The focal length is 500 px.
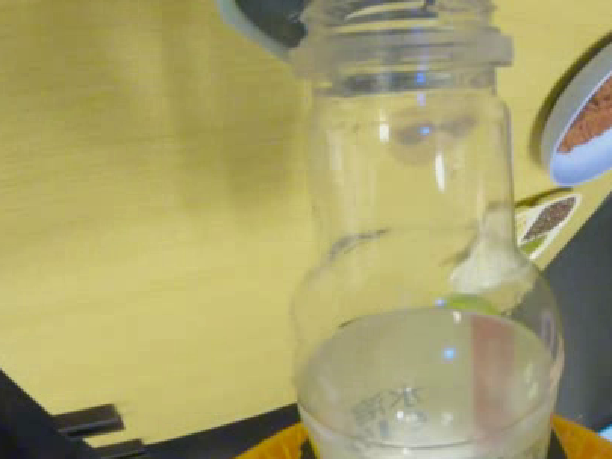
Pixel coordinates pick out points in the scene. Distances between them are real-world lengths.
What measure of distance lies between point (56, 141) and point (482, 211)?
0.221m

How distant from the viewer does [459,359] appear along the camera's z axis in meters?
0.087

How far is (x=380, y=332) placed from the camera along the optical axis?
0.299ft

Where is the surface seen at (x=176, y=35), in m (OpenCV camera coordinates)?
(-0.065, -0.100, 0.208)

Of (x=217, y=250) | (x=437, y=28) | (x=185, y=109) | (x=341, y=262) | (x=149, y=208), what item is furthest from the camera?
(x=217, y=250)

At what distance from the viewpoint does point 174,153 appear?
27.0 cm

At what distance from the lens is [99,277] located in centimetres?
33.1

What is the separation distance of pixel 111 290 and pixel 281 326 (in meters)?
0.218

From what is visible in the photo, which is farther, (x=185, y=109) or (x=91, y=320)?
(x=91, y=320)

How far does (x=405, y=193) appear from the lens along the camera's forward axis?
3.45 inches

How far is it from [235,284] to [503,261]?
0.337m

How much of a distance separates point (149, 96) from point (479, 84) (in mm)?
192

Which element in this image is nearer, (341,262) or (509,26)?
(341,262)

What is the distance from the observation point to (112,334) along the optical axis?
400 mm

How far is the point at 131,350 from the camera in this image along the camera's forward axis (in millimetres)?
437

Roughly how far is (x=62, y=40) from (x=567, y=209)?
54.3cm

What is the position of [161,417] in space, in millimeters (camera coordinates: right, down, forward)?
(-216, 290, 624)

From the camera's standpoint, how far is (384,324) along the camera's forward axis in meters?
0.091

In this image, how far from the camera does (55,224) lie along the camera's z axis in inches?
10.81

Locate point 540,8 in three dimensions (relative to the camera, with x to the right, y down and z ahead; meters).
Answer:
(0.143, -0.169, 0.267)

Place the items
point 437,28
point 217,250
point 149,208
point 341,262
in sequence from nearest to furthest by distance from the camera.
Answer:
1. point 437,28
2. point 341,262
3. point 149,208
4. point 217,250

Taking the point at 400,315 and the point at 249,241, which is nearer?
the point at 400,315

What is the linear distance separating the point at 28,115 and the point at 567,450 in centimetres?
26.4
